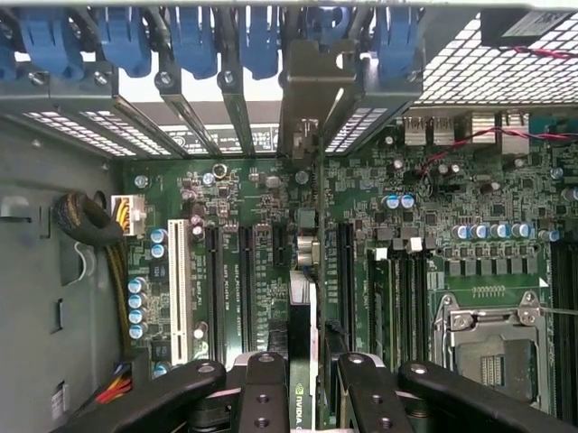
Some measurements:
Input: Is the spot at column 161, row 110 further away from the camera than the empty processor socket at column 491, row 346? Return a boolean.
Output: false
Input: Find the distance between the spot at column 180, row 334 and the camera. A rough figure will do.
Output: 21 cm
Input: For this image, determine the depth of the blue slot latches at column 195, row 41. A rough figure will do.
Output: 10 cm
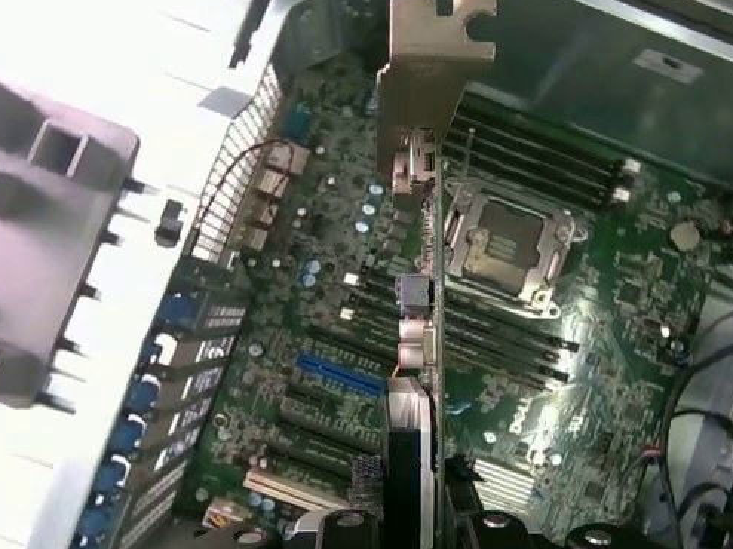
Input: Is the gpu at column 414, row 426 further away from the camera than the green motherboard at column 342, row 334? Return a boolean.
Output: false
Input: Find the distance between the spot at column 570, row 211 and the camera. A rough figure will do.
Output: 39 cm
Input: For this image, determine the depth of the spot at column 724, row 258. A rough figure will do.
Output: 40 cm
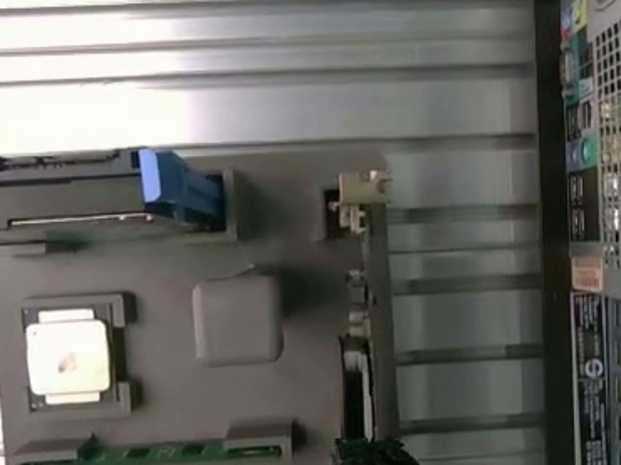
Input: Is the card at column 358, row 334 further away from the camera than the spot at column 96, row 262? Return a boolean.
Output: false
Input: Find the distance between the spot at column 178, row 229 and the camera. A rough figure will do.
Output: 30 cm
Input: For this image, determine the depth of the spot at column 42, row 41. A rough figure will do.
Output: 38 cm
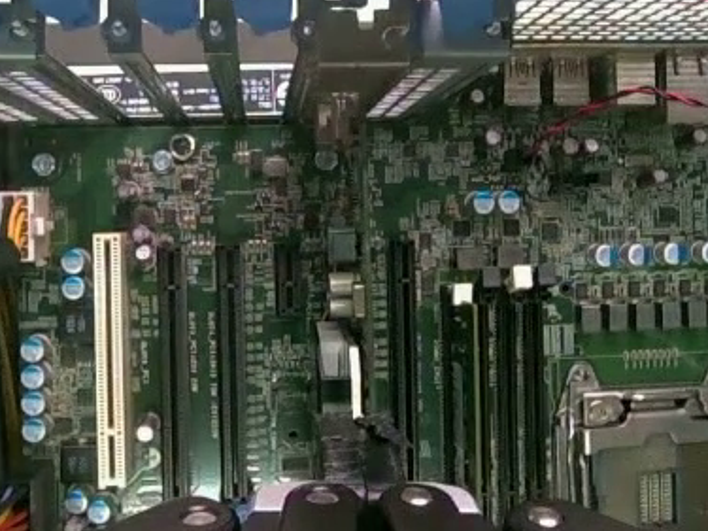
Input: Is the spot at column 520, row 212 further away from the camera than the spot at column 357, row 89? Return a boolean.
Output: true
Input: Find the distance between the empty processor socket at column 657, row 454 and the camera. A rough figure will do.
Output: 29 cm
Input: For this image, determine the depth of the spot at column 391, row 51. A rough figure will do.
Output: 17 cm
